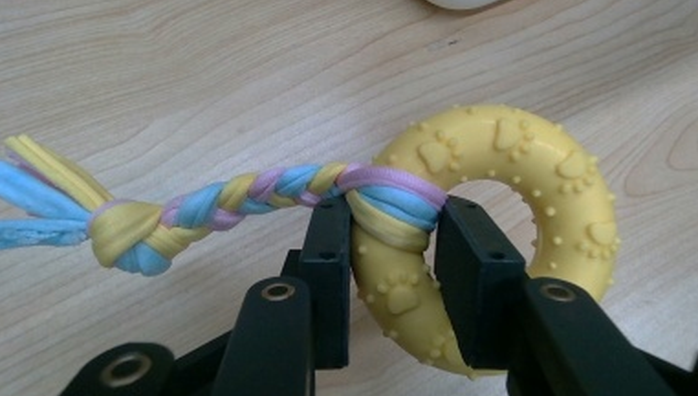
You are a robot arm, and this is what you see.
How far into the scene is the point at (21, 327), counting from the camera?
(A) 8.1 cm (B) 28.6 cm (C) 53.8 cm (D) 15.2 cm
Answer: (D)
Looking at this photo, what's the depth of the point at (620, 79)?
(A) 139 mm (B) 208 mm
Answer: (B)
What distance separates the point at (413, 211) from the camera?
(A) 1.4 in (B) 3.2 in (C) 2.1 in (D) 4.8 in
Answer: (B)
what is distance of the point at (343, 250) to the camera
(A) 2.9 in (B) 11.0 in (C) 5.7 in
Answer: (A)
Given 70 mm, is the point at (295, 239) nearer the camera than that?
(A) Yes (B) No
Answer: (B)
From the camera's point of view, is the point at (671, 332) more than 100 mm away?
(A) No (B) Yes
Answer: (B)
